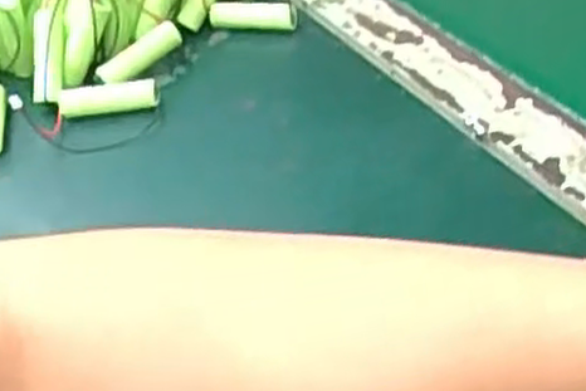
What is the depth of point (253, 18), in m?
0.523
